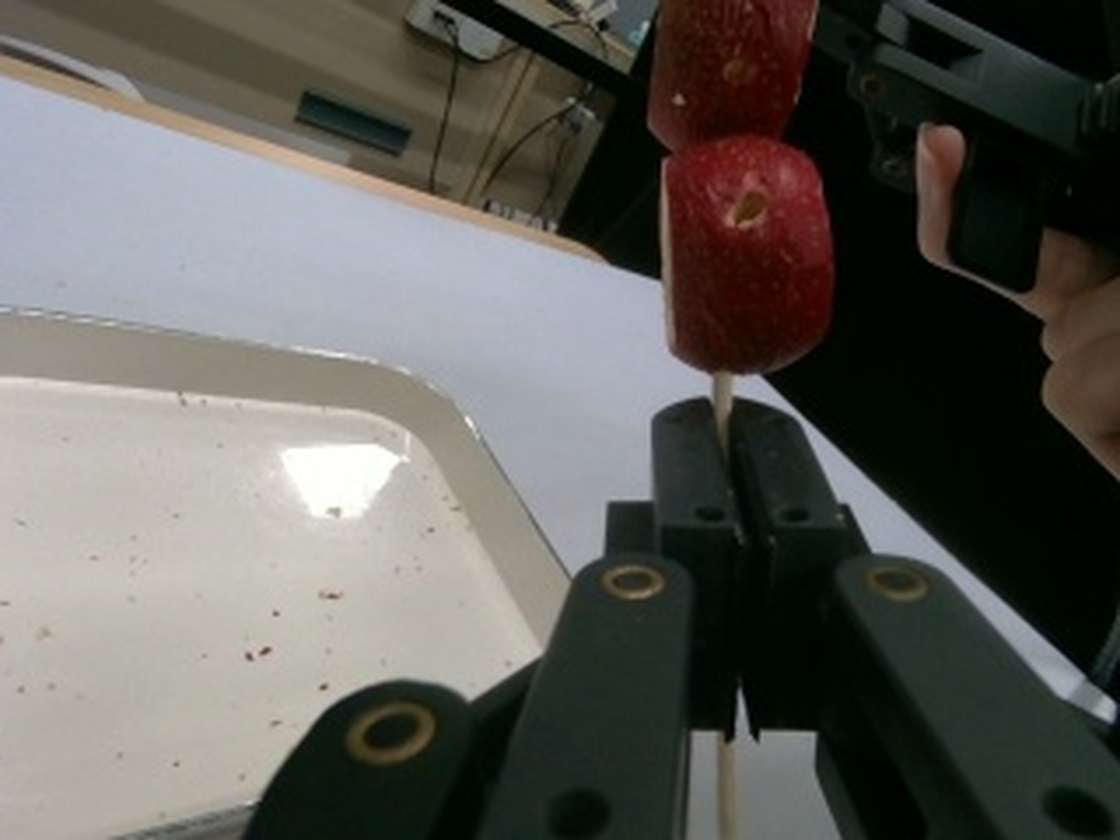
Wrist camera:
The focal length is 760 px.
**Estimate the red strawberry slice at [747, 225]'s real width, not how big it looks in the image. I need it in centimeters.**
Around 2.0 cm across.

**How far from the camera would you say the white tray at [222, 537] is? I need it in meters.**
About 0.190 m.

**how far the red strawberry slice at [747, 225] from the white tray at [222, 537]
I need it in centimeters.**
~16.5 cm

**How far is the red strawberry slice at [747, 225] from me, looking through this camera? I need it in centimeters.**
About 8.7 cm from the camera.

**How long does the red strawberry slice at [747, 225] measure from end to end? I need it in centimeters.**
I'd say 2.8 cm.

